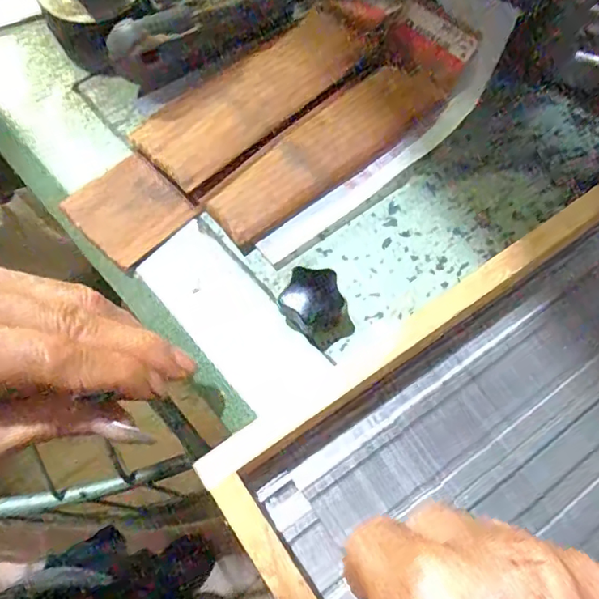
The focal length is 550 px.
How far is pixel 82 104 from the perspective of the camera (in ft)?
1.079

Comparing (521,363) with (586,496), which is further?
(521,363)

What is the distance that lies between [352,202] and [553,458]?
15.8 cm

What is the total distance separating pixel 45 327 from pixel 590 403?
23.3 cm

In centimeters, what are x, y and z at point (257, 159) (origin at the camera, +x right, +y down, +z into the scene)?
(-2.3, -7.5, 30.0)

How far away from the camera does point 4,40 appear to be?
0.346 metres

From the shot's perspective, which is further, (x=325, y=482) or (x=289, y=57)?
(x=289, y=57)

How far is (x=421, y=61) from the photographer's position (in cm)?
31.1

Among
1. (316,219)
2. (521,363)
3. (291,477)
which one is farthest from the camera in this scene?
(316,219)

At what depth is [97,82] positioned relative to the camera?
1.092 feet

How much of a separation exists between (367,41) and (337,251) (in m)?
0.129

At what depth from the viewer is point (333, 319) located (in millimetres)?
263

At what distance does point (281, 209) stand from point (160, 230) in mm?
64

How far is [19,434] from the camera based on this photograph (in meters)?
0.212

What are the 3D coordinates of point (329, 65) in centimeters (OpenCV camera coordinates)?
(1.7, -13.4, 31.9)

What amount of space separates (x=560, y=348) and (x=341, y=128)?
6.45 inches

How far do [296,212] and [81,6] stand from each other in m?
0.185

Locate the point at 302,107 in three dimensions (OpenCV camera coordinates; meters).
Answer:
(0.002, -0.109, 0.314)

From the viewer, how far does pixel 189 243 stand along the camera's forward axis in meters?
0.289

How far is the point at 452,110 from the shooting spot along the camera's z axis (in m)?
0.305

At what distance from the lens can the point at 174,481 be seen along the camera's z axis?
0.655 metres

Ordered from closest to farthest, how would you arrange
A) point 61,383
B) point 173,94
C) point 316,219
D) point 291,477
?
point 61,383 → point 291,477 → point 316,219 → point 173,94

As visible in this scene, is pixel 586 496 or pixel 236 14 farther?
pixel 236 14
